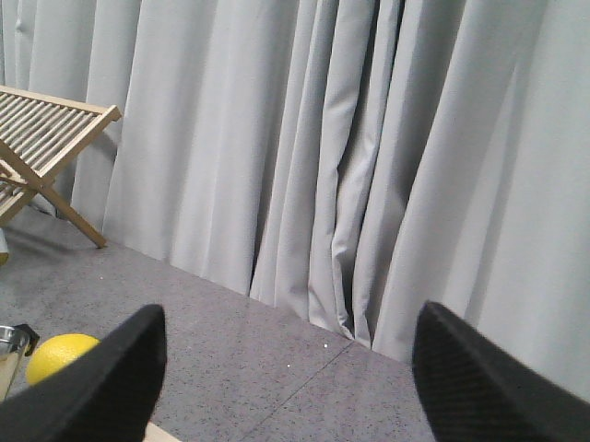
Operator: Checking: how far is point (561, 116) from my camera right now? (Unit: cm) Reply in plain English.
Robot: The camera is 56 cm from point (561, 116).
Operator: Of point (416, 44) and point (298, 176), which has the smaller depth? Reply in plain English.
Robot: It looks like point (416, 44) is nearer.
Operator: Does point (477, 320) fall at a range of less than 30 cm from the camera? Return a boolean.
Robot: false
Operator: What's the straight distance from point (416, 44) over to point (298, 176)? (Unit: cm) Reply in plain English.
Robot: I'd say 25 cm.
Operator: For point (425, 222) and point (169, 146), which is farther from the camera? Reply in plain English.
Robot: That's point (169, 146).
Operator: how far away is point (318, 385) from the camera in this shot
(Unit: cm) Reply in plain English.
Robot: Point (318, 385) sits about 56 cm away.
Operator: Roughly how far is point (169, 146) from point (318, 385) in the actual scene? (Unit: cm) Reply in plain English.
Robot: Roughly 52 cm in a straight line.
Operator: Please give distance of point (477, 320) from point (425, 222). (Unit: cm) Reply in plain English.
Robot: Just about 16 cm.
